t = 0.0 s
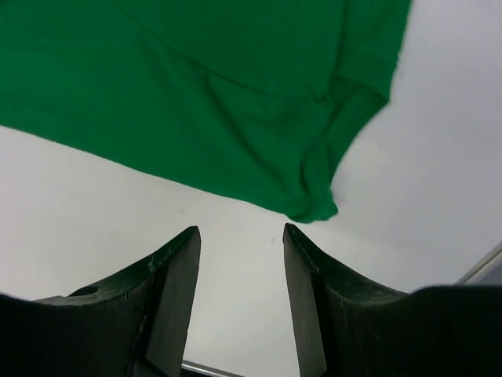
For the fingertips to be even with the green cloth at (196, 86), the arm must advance 12.1 cm.
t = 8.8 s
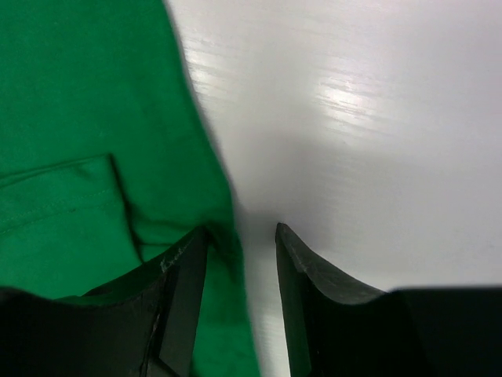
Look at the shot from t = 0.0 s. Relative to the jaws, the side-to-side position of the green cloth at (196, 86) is 3.4 cm to the left.
